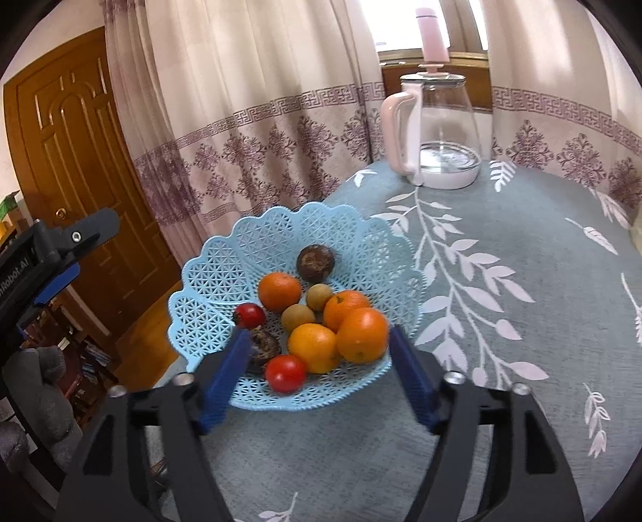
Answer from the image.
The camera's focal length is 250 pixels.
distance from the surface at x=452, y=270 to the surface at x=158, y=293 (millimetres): 1880
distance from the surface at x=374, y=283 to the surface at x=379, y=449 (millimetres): 147
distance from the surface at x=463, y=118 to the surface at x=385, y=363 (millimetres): 403
